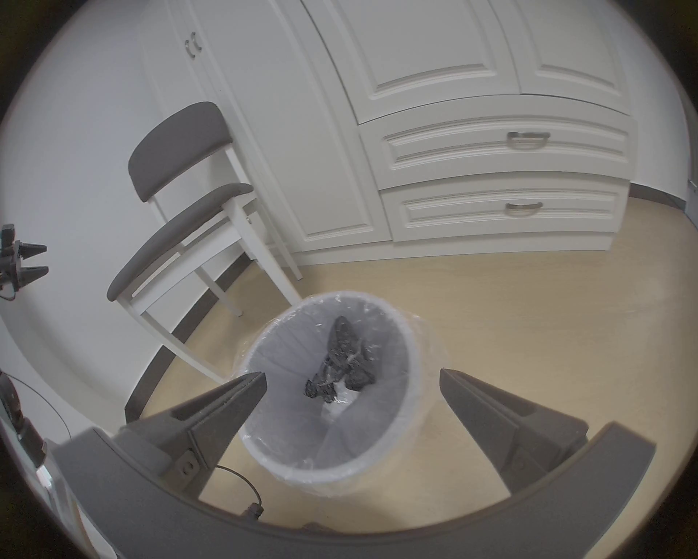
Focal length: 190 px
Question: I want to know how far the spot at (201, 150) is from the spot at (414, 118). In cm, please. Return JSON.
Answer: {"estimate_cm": 62.8}

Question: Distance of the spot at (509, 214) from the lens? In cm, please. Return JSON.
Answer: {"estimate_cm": 40.6}

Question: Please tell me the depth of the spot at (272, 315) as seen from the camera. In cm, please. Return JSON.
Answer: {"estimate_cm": 69.3}

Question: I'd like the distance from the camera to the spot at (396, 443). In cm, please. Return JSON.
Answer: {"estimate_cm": 11.4}

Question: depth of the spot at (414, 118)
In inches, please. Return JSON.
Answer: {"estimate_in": 13.1}

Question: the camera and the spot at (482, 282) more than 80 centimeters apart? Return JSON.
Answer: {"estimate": false}

